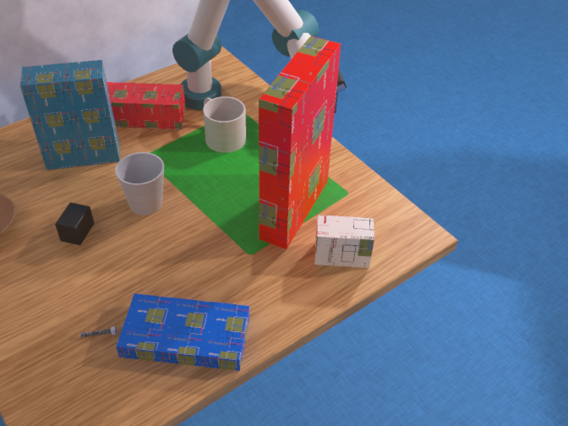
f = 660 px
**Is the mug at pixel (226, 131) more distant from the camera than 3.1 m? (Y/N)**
N

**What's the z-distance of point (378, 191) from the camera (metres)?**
1.31

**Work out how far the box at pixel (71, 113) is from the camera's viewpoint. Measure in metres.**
1.24

